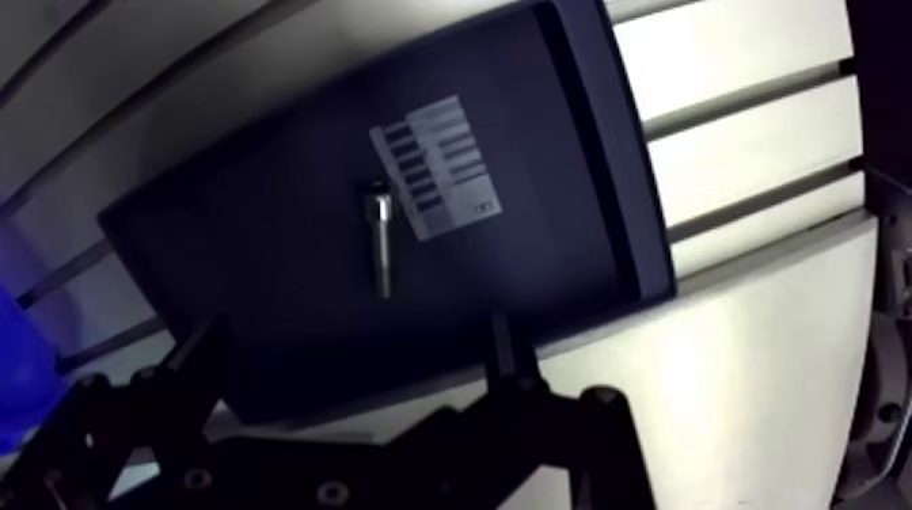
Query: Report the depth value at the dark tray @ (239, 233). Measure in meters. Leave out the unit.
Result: 0.210
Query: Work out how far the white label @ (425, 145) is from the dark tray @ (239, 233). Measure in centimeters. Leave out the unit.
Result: 8.9
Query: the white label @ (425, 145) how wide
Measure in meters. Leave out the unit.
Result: 0.035
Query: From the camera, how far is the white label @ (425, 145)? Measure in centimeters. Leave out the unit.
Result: 19.1
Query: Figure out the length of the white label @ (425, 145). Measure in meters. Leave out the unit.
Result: 0.049
